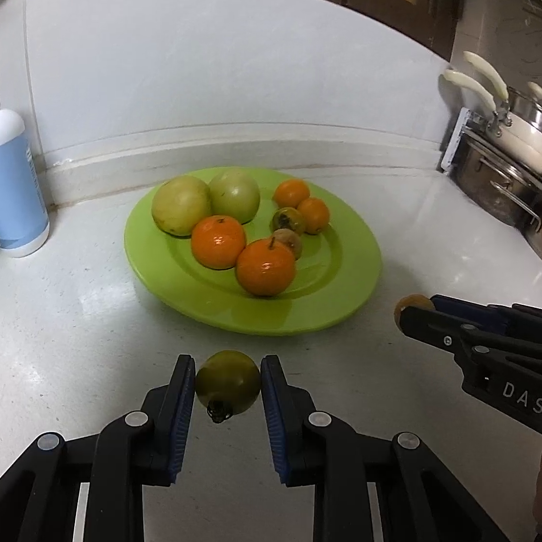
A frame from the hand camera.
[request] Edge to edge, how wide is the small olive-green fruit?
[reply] Approximately 27 mm.
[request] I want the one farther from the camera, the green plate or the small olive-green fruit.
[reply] The green plate.
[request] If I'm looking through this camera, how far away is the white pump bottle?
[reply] Approximately 171 mm.
